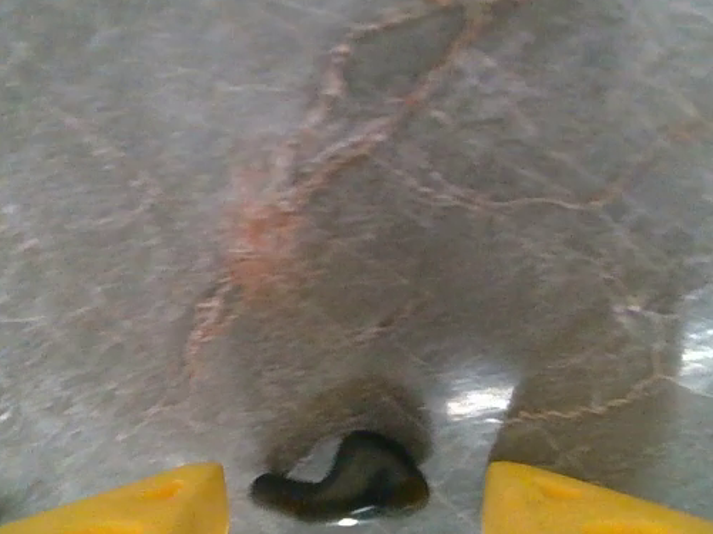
Taking depth into account, point column 508, row 114 and point column 54, row 470 are 0.11 m apart.
The z-distance from the camera to point column 54, row 470 is 0.11 m.
From where the picture was taken, the grey veined tabletop at column 463, row 155 is about 0.07 m away.
From the lens, point column 0, row 212 is about 0.09 m away.
Measured point to point, point column 229, row 158 and the grey veined tabletop at column 463, row 155 are 0.03 m apart.
Point column 208, row 472 appears at a camera distance of 0.08 m.
The distance from the camera to point column 12, row 175 is 0.08 m.
Point column 508, row 114 appears at a camera distance of 0.07 m.
